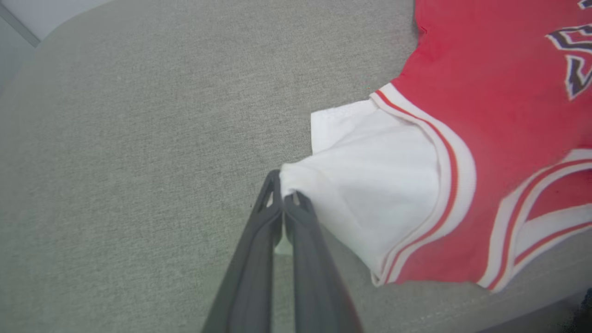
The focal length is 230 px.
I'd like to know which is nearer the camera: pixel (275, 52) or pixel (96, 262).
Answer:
pixel (96, 262)
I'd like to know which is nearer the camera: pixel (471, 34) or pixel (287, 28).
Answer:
pixel (471, 34)
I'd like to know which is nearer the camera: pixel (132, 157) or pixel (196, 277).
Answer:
pixel (196, 277)
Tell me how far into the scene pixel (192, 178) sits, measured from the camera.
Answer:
0.166 metres
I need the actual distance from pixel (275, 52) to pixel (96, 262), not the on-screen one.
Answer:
0.218 metres
